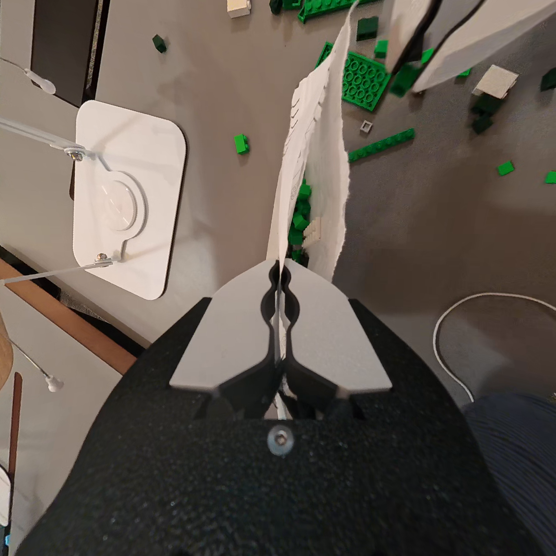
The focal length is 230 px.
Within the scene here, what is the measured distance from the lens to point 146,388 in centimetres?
6.3

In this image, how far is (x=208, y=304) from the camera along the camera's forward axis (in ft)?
0.304

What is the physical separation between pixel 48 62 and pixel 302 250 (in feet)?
1.405

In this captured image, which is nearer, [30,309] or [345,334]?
[345,334]

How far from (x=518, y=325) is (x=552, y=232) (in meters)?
0.082

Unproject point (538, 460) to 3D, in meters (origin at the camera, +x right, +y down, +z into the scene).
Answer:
(0.161, 0.113, 0.144)

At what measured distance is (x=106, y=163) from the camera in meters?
0.300

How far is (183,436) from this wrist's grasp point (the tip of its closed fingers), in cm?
10.5

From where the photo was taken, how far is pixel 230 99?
241 millimetres

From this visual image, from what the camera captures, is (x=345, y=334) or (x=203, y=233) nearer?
(x=345, y=334)

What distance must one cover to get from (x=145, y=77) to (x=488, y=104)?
33.5 centimetres

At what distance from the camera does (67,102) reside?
11.89 inches

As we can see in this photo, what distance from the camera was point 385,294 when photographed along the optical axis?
23.6cm

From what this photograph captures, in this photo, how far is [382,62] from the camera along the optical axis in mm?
198

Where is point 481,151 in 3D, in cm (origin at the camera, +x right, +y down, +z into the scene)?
(16.6, -10.3, 19.0)

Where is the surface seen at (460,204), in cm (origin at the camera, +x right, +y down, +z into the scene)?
(15.8, -6.4, 20.2)

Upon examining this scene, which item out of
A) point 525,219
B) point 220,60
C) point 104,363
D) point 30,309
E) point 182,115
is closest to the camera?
point 525,219

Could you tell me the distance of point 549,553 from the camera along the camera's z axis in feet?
0.381

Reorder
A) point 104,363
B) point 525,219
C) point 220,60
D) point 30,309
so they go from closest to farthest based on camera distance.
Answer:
point 525,219 → point 220,60 → point 104,363 → point 30,309

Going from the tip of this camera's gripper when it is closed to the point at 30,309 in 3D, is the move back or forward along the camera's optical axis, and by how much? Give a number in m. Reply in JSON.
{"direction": "forward", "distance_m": 0.198}

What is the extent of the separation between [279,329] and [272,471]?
102mm

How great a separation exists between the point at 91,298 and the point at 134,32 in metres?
0.349

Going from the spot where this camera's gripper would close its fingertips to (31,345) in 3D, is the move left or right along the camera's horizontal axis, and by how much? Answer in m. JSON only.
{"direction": "left", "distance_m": 0.383}

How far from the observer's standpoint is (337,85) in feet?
0.329

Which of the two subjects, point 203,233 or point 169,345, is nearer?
point 169,345

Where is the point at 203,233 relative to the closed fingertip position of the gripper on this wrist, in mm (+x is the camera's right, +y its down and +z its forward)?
(-92, -45, 141)

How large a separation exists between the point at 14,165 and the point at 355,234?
0.512 meters
